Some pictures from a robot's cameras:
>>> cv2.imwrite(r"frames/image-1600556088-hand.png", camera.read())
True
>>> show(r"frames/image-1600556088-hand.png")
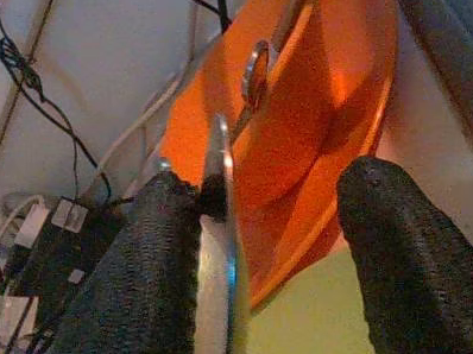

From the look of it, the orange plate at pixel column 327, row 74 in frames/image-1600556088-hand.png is 25.2 cm from the camera.
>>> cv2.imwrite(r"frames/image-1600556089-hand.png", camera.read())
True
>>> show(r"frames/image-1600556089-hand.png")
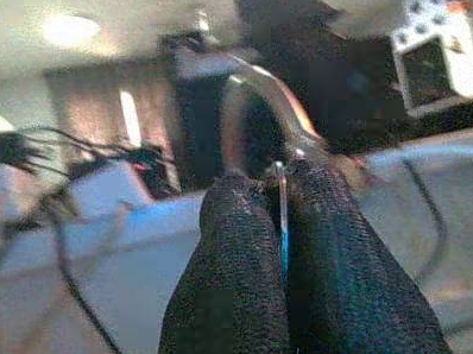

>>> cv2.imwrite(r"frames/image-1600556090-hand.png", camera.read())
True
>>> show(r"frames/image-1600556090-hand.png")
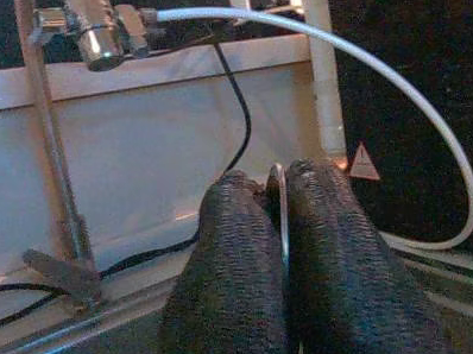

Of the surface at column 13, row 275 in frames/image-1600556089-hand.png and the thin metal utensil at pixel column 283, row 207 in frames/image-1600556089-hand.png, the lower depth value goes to the thin metal utensil at pixel column 283, row 207 in frames/image-1600556089-hand.png.
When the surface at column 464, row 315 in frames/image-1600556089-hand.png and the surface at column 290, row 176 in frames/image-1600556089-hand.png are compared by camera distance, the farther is the surface at column 464, row 315 in frames/image-1600556089-hand.png.
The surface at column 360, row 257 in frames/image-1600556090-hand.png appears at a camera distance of 6.5 cm.
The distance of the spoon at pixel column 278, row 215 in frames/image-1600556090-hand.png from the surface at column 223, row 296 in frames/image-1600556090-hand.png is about 2.4 cm.
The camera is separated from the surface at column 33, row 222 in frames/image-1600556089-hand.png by 44.7 cm.
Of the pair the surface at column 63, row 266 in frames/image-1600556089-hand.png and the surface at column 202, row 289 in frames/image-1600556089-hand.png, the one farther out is the surface at column 63, row 266 in frames/image-1600556089-hand.png.
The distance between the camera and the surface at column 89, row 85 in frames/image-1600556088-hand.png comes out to 47.8 cm.
